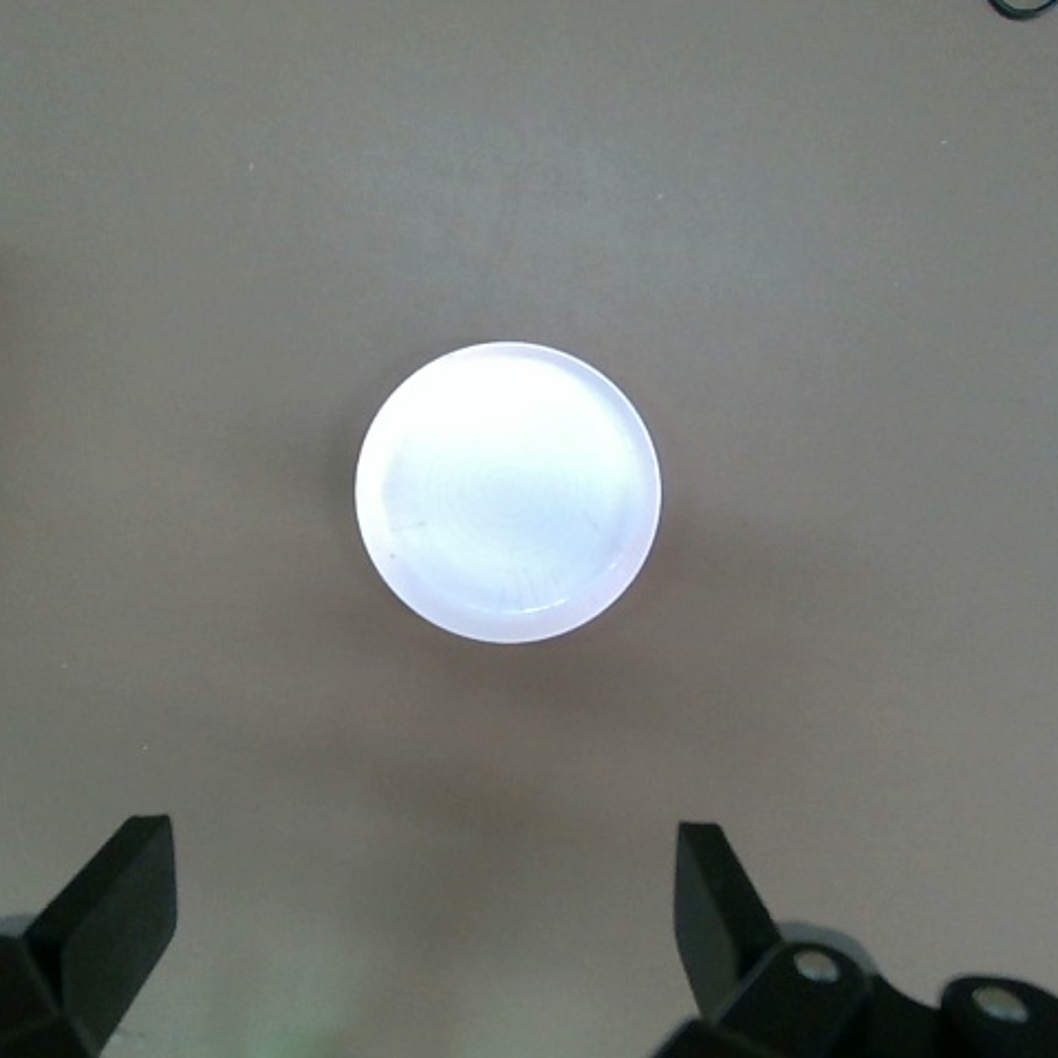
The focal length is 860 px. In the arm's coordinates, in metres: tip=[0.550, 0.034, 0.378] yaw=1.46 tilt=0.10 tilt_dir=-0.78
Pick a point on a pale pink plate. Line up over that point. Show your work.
Pale pink plate: pixel (508, 494)
Spot straight below the gripper: (505, 509)
Offset right in the image ≈ 0.002 m
Offset up in the image ≈ 0.009 m
Image right, in the arm's axes = (cos(yaw), sin(yaw)) = (cos(1.46), sin(1.46)) = (0.111, 0.994)
Image up, in the arm's axes = (-sin(yaw), cos(yaw)) = (-0.994, 0.111)
Move = offset right · image right + offset up · image up = 0.002 · (0.111, 0.994) + 0.009 · (-0.994, 0.111) = (-0.009, 0.003) m
New position = tip + move = (0.550, 0.034) + (-0.009, 0.003) = (0.541, 0.037) m
Distance to move = √((-0.009)² + 0.003²) = 0.009 m
Lined up before moving (within 0.02 m)? 0.009 < 0.02, so yes
